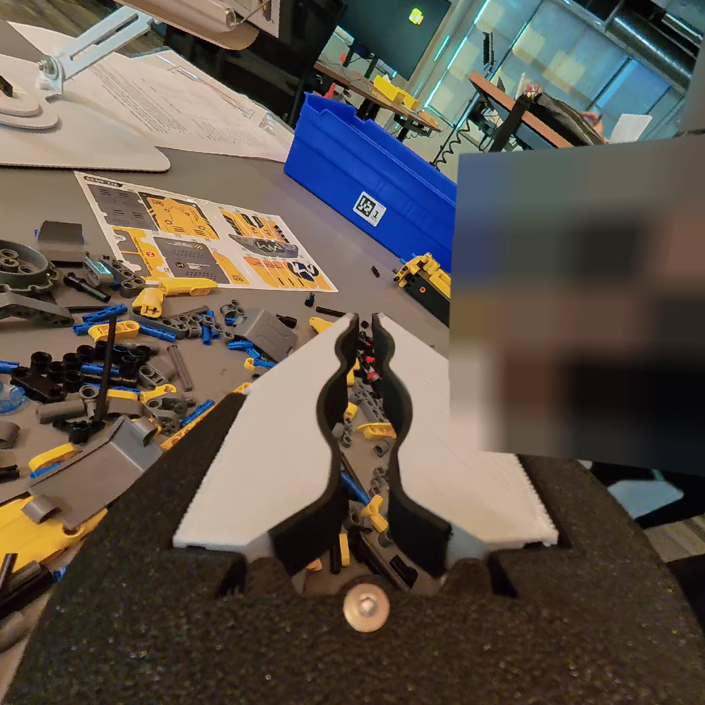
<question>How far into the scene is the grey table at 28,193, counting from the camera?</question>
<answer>10.6 in.</answer>
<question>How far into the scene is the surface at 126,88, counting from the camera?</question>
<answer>18.6 in.</answer>
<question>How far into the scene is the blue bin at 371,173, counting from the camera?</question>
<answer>20.5 in.</answer>
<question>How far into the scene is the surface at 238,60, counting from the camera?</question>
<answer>72.1 in.</answer>
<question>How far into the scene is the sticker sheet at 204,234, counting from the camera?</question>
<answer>13.6 in.</answer>
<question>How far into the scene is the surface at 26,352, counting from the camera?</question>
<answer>7.6 in.</answer>
